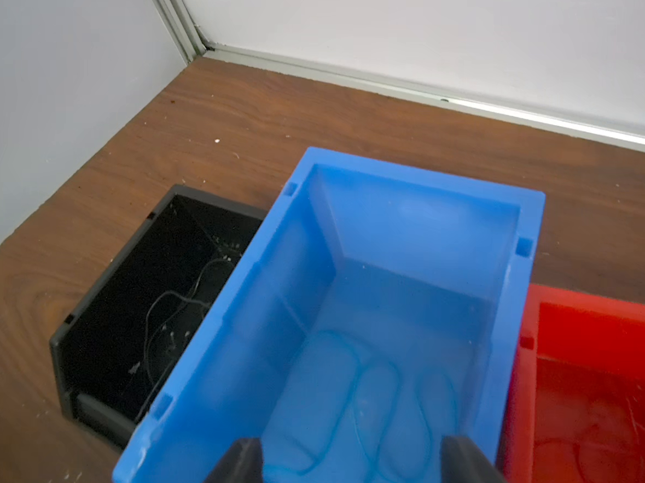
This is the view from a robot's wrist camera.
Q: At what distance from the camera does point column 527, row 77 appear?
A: Approx. 38.3 cm
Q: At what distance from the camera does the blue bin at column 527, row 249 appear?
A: Approx. 19.7 cm
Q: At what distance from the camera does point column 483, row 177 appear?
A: Approx. 37.2 cm
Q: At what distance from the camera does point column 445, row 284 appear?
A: Approx. 28.7 cm
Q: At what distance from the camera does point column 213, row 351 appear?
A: Approx. 20.1 cm
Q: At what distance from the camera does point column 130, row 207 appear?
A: Approx. 44.5 cm
